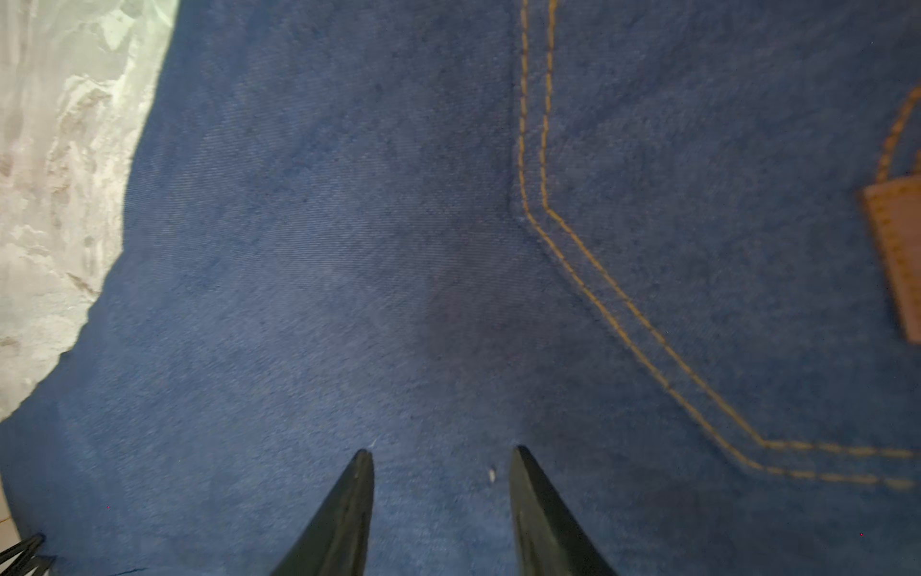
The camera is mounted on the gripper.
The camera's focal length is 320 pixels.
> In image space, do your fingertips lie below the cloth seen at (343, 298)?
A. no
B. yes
B
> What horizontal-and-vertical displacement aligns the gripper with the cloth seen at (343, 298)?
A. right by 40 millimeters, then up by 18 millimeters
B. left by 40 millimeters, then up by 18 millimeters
B
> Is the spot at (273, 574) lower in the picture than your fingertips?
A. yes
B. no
A
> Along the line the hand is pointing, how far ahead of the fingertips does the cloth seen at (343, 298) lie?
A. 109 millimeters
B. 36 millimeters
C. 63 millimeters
C
